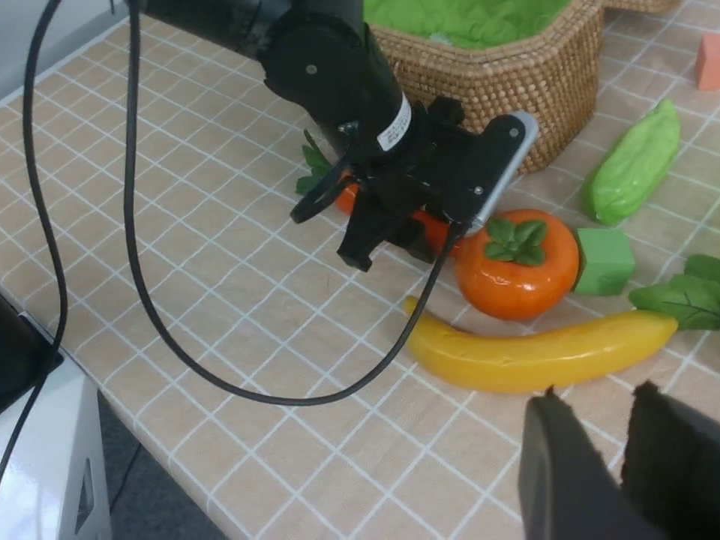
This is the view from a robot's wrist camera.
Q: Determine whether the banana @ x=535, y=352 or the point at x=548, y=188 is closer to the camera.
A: The banana @ x=535, y=352.
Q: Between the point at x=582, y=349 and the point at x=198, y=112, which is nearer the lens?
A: The point at x=582, y=349.
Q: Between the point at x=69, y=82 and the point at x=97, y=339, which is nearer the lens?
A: The point at x=97, y=339.
